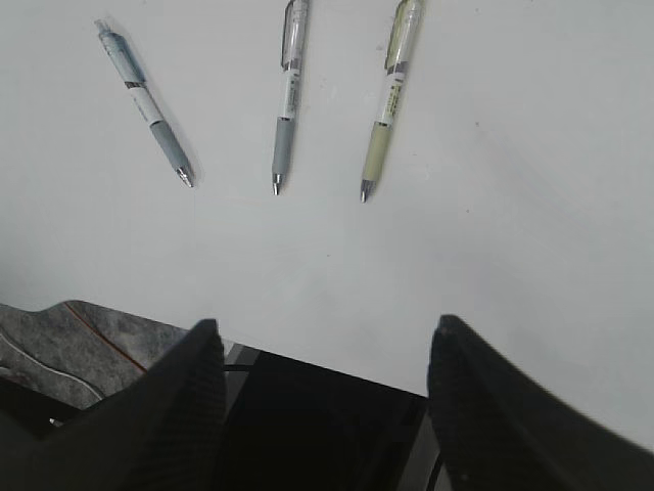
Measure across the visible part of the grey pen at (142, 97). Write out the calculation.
Physical size ≈ 15.0 cm
Edge pixels: (102, 21), (190, 186)
Size in pixels = √((190 - 102)² + (186 - 21)²) = 187 px
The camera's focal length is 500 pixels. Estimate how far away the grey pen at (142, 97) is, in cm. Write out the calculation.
Depth = focal length × physical size / size in pixels = 500 × 15.0 / 187 = 40.1 cm
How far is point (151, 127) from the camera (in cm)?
38.7
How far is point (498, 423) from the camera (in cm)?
7.9
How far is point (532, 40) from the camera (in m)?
0.309
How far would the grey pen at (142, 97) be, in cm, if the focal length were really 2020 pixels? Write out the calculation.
Depth = focal length × physical size / size in pixels = 2020 × 15.0 / 187 = 162.0 cm
